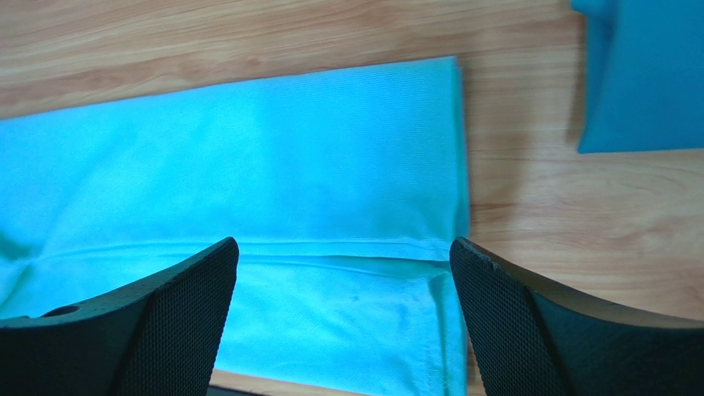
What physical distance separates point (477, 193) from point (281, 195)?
0.123 m

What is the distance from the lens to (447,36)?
184 mm

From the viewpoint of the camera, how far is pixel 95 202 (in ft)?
0.964

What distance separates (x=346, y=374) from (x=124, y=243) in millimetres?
206

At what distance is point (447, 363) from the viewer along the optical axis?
23.2 centimetres

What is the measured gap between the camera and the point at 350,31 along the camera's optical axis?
198mm

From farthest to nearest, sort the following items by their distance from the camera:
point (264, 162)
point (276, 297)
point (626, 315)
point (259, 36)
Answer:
point (276, 297)
point (264, 162)
point (259, 36)
point (626, 315)

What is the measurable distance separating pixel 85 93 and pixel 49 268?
17.0 cm

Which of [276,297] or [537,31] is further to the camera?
[276,297]

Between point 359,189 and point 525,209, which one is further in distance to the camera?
point 359,189

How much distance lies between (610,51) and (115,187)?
0.329 m

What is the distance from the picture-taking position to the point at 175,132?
25.2 cm

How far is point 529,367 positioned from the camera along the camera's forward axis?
0.271 ft

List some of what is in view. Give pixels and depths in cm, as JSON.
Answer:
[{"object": "darker teal blue folded t-shirt", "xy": [644, 74], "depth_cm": 13.5}, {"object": "mint green cloth t-shirt", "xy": [247, 157], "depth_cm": 23.8}]

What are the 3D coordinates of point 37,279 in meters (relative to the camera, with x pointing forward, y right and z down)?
(0.328, -0.290, 0.077)

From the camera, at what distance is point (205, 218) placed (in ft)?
0.853

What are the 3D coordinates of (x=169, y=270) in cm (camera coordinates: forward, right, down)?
(10.1, -5.1, 2.1)

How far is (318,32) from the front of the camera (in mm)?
204
